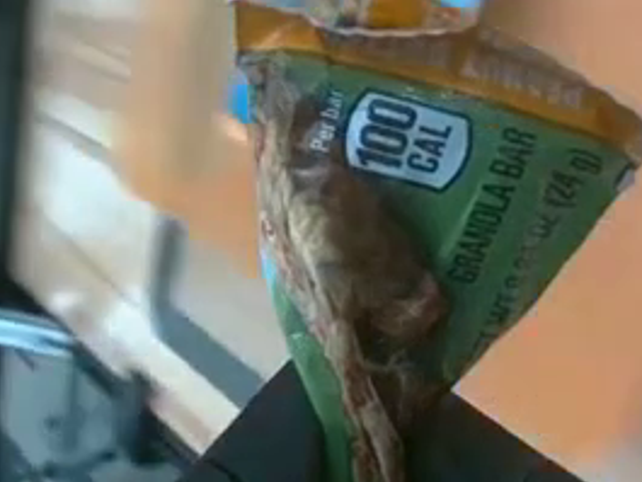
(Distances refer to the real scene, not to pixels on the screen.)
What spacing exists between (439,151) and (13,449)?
25.35 inches

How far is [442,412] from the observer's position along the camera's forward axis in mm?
86

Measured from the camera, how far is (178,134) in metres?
0.438

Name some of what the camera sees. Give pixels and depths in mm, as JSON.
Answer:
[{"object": "green-and-orange granola bar", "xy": [425, 178], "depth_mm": 80}]

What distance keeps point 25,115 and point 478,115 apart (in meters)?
0.560

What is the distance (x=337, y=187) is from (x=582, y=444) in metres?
0.228

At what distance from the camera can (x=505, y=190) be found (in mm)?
80

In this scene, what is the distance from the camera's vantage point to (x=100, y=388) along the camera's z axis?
0.516 meters

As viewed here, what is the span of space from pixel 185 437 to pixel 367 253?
1.299 ft

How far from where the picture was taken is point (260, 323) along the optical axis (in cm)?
39.5

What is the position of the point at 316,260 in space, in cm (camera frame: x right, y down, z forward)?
(-0.1, 0.2, 8.0)

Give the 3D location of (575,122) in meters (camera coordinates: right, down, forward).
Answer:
(0.025, -0.012, 0.080)

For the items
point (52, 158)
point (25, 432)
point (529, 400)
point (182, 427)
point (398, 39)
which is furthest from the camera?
point (25, 432)

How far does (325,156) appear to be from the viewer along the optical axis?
0.262 feet

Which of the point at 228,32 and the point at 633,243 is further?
the point at 228,32

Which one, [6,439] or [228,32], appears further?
[6,439]

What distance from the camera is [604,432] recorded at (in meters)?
0.270

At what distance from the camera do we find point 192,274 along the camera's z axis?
1.434 ft
